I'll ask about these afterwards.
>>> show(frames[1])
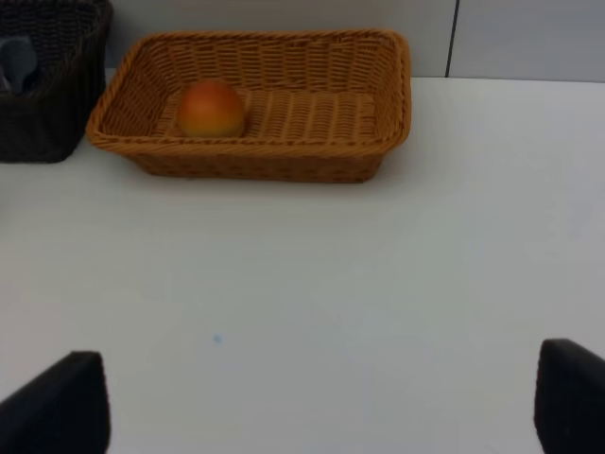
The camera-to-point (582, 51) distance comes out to 64.1 centimeters.
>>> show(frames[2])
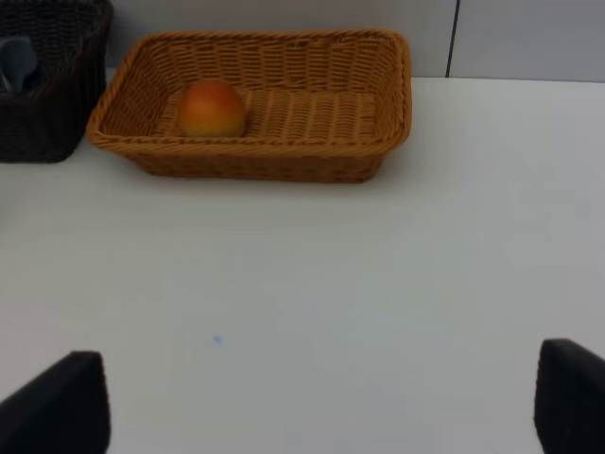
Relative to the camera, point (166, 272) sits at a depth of 49.6 centimeters.
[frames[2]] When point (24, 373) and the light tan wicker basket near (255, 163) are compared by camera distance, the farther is the light tan wicker basket near (255, 163).
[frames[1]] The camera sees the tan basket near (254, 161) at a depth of 53.6 centimeters.
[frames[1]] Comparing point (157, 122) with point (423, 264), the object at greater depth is point (157, 122).
